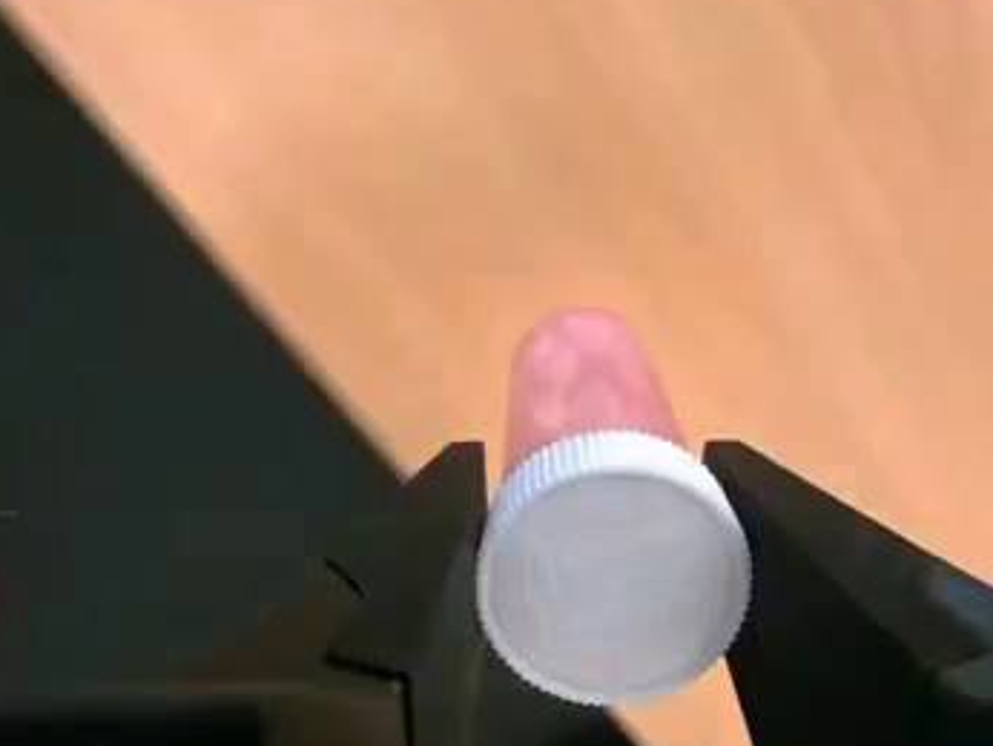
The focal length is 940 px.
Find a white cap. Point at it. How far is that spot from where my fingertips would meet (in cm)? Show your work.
Where the fingertips would meet: at (619, 496), depth ≈ 10.9 cm
White cap: at (612, 563), depth ≈ 8.2 cm
Forward = object depth − fingertip depth = 8.2 − 10.9 = -2.7 cm
Right of the fingertips ≈ -0.3 cm
Down from the fingertips ≈ 0.1 cm
Straight-line distance = √(forward² + right² + down²) = √((-2.7)² + (-0.3)² + 0.1²) = 2.7 cm
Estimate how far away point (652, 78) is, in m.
0.170
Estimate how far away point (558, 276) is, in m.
0.179
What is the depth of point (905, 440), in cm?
19.1
